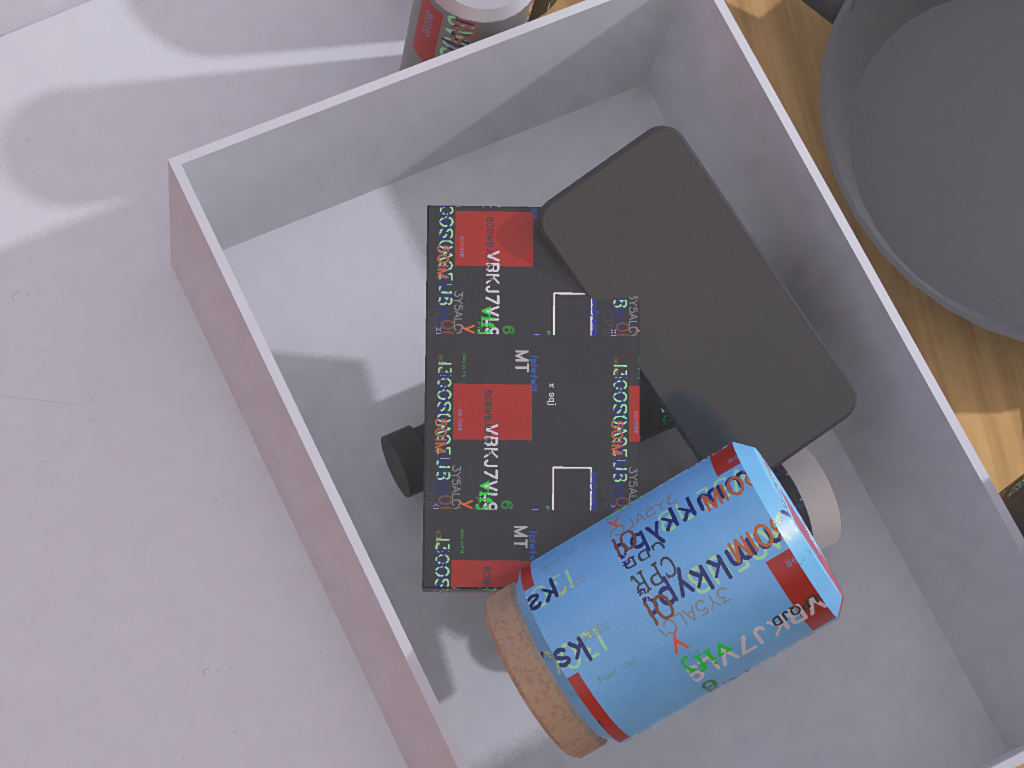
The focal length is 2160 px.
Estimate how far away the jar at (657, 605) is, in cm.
84.2
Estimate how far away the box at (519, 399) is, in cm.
91.3
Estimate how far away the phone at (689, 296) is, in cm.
93.1
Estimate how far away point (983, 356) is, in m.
1.070
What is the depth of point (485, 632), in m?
0.987
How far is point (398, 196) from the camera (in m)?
1.050
